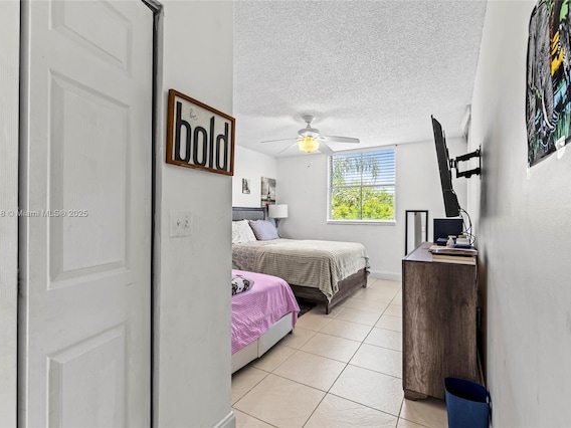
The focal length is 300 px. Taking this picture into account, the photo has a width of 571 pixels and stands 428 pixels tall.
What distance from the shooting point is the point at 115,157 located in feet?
3.50

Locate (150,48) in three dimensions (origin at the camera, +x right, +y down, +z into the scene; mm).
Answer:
(-550, -672, 1200)

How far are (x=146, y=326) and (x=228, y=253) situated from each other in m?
0.54

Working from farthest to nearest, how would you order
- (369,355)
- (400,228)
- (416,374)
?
(400,228)
(369,355)
(416,374)

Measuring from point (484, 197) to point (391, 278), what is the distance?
3588 mm

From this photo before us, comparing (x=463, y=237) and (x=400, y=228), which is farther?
(x=400, y=228)

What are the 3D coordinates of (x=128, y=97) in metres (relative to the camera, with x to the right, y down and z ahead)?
(-0.59, -0.44, 1.11)

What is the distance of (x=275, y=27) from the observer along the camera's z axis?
2.10 metres

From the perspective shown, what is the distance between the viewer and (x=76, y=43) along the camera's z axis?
0.92 m

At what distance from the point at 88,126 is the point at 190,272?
72 centimetres

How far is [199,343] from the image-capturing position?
1.44 metres

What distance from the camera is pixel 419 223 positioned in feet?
17.0

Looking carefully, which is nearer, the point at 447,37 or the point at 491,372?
the point at 491,372

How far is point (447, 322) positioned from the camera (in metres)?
1.87

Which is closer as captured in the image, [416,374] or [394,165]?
[416,374]

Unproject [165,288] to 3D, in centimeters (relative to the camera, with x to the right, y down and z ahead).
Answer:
(-51, 32, 125)

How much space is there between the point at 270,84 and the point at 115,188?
2.34 meters

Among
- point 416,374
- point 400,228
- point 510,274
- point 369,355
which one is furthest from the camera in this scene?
point 400,228

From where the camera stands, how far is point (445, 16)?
1.98 meters

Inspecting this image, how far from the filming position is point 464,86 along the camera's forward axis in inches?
118

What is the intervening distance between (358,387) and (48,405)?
185 cm

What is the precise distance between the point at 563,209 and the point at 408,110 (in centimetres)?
343

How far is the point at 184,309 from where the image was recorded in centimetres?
135
